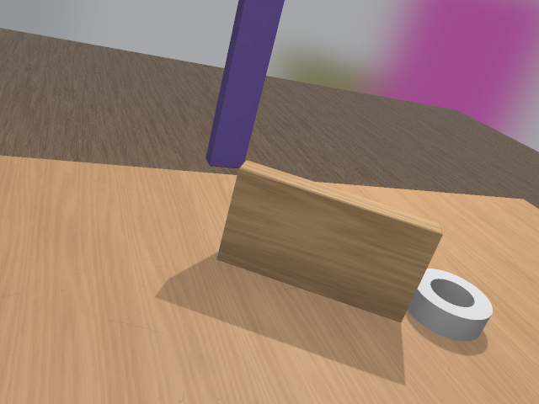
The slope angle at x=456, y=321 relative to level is 90°.
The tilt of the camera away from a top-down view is 65°.
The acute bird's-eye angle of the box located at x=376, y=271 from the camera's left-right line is 12°.
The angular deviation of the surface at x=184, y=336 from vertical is 90°.
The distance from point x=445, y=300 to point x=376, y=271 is 2 inches.
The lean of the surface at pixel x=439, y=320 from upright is 0°.
